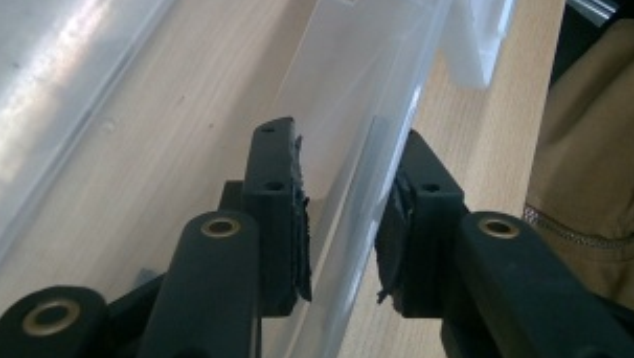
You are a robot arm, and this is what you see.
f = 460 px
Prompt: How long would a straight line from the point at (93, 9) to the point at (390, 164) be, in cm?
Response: roughly 15.2 cm

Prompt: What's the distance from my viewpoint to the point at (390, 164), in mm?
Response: The camera is 79 mm from the point at (390, 164).

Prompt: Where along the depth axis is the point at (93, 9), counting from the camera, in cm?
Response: About 17.3 cm.

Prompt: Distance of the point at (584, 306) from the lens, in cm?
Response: It's 5.8 cm away.

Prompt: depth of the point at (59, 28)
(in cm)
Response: It's about 16.8 cm away.

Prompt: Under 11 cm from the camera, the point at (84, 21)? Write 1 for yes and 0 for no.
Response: 0

